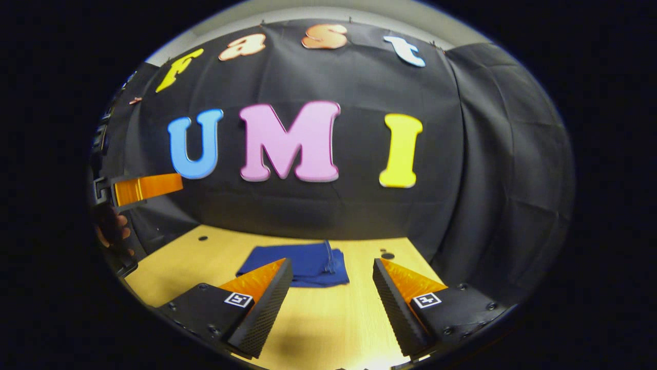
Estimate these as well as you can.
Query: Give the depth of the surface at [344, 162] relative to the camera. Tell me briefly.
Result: 55.0 centimetres or so.
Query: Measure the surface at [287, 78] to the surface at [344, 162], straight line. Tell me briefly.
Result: Looks like 41.8 centimetres.
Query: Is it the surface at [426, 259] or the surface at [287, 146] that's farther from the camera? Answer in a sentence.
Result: The surface at [426, 259] is further.
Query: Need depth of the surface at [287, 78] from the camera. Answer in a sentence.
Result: It's roughly 45.5 centimetres from the lens.
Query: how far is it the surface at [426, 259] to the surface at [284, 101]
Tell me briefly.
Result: About 105.8 centimetres.
